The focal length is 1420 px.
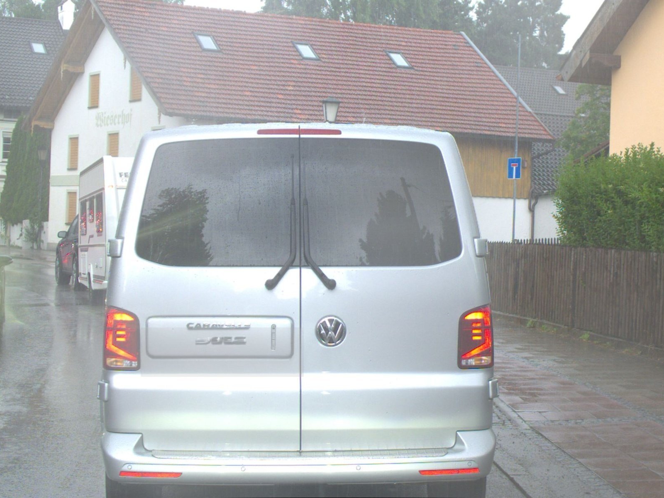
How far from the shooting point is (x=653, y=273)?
15.3 m

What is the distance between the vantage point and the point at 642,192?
15629 millimetres

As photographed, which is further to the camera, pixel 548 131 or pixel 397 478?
pixel 548 131

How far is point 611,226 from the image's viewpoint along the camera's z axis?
55.0 feet

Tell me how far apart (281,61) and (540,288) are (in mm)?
32768

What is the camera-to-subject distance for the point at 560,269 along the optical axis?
60.6 feet

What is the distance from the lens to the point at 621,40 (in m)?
22.8

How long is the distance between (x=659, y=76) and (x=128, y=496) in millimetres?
17681

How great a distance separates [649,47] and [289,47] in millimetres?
30270

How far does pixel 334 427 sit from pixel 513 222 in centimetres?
4592

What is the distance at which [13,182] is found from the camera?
7050 cm

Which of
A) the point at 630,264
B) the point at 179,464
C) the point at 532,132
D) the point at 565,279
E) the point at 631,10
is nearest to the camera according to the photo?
the point at 179,464

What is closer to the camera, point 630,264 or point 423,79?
point 630,264

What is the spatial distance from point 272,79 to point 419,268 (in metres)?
43.5

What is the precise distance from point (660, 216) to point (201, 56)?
116ft

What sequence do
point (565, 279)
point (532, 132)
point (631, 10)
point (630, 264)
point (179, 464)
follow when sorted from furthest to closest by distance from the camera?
1. point (532, 132)
2. point (631, 10)
3. point (565, 279)
4. point (630, 264)
5. point (179, 464)

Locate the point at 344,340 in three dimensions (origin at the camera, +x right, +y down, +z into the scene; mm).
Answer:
(54, 400, 6246)

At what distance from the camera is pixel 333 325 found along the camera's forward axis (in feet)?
20.5

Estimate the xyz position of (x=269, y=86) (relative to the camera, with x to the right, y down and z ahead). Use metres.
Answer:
(-2.16, -5.55, 48.76)

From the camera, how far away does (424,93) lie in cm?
5176

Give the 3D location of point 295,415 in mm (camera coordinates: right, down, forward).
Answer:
(-160, 721, 6216)

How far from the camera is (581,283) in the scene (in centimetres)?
1768
